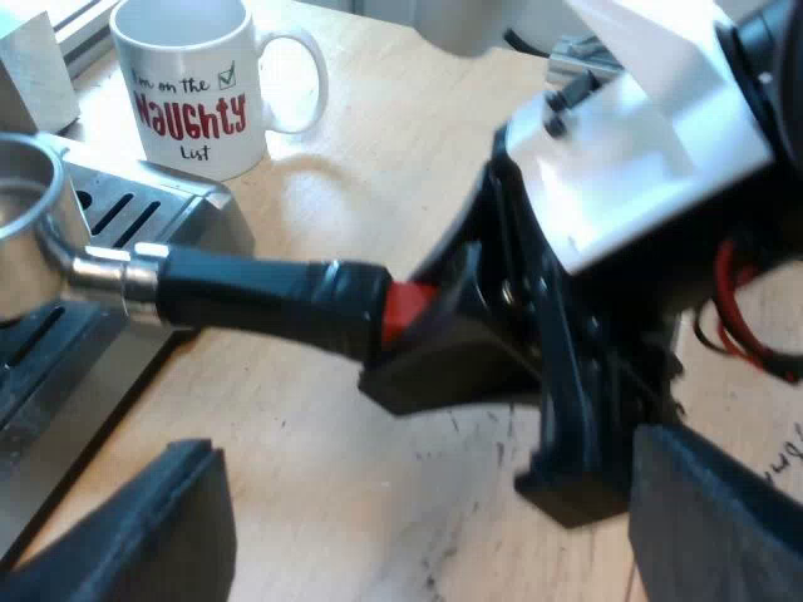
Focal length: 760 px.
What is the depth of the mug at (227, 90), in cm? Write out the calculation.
True span ≈ 12.0 cm
Endpoints: (129, 90), (328, 90)
Span in the image = 328 − 129 = 199 px
Distance from the camera = focal length × true span ÷ span in the image = 760 × 12.0 ÷ 199 = 45.8 cm
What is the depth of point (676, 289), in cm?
17.5
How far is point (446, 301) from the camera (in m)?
0.201
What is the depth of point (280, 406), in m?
0.381
